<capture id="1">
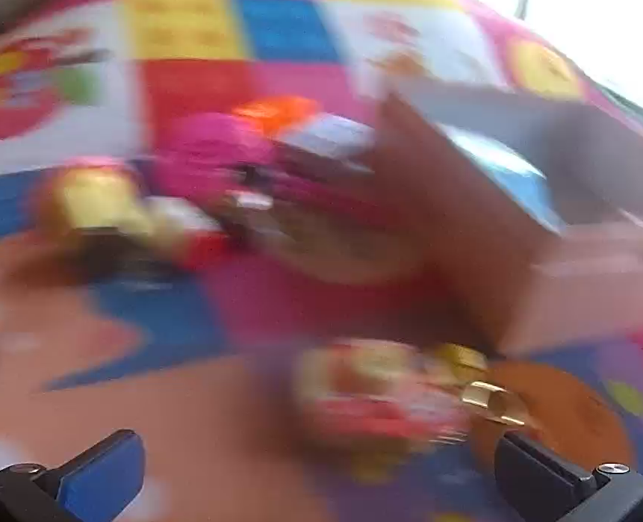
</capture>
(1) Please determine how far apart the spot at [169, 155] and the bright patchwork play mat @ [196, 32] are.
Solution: 0.16 meters.
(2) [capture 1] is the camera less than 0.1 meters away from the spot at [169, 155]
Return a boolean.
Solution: False
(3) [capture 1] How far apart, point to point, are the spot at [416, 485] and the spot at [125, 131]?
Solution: 0.30 meters.
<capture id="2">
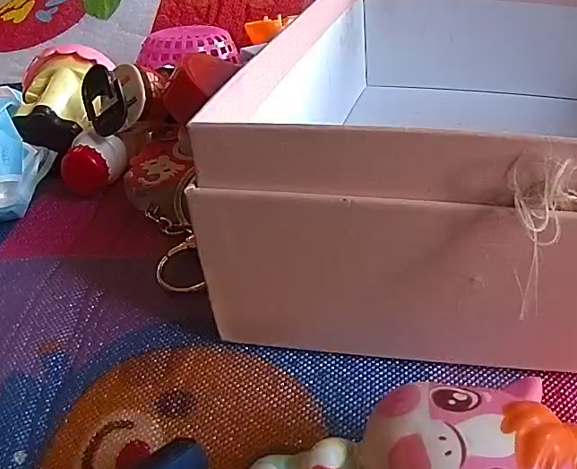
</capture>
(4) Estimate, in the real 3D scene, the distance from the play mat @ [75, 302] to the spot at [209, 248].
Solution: 0.07 meters.
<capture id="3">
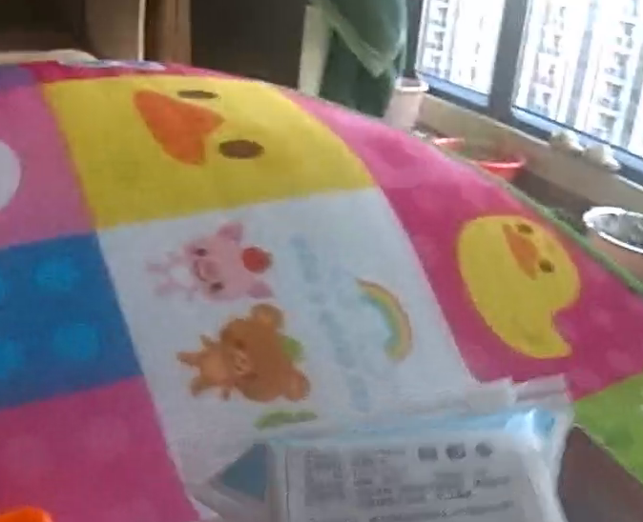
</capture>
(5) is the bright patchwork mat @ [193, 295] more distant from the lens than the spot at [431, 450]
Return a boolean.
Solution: True
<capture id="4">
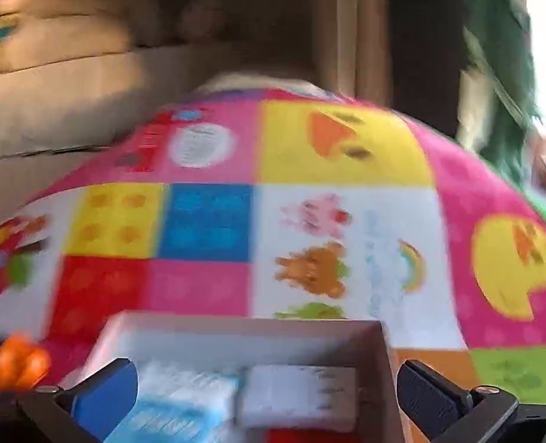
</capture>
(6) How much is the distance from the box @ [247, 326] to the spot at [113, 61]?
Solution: 1.07 meters.
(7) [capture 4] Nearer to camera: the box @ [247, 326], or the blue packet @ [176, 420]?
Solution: The blue packet.
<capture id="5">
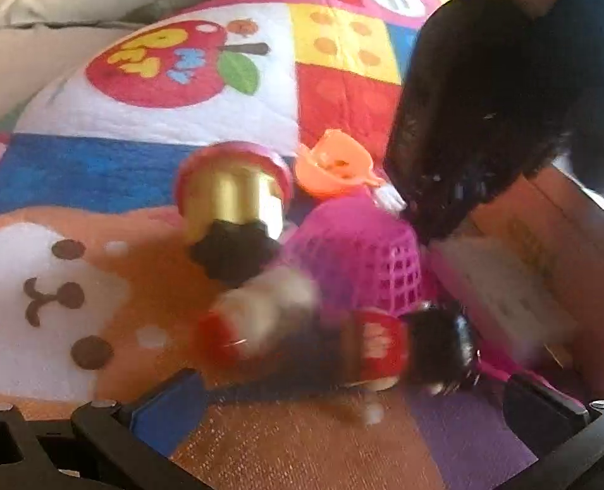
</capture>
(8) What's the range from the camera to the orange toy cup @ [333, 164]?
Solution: 0.27 meters.
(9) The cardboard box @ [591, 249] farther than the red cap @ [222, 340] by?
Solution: 0.04 meters.
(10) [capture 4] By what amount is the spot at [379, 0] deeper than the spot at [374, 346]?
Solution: 0.48 meters.
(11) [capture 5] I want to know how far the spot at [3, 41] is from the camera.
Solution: 0.81 meters.
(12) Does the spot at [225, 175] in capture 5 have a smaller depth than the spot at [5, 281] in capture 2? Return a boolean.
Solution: True
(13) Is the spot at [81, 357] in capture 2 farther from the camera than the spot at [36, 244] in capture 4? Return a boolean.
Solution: False
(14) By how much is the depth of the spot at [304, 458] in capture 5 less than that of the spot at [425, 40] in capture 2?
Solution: 0.17 meters.
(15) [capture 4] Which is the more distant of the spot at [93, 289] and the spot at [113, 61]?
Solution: The spot at [113, 61].
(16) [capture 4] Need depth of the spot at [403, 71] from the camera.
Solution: 0.93 meters.
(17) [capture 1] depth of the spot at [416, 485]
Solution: 0.18 meters.
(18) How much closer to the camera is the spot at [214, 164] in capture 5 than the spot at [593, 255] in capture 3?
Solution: 0.35 meters.
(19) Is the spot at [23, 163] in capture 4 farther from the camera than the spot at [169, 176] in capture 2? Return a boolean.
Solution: True
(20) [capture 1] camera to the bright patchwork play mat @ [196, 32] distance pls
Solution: 0.43 meters.
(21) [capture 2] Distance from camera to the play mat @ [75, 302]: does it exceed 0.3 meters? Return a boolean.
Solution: False
